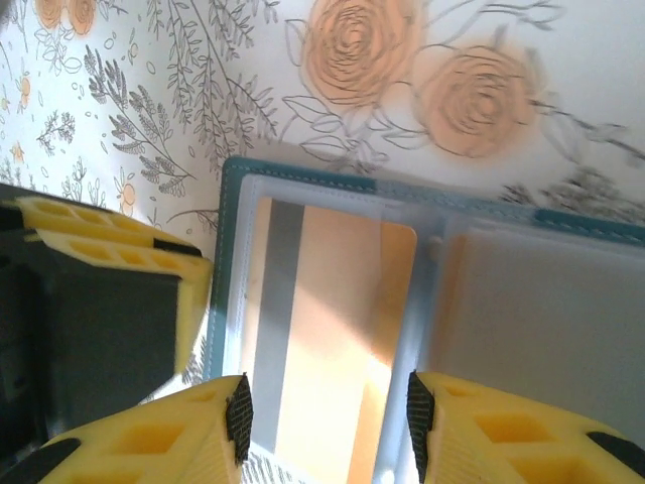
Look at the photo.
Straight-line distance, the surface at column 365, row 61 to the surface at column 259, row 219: 59 mm.
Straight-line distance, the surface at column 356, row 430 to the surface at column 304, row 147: 91 mm.
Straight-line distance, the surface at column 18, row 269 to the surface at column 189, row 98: 100 mm.
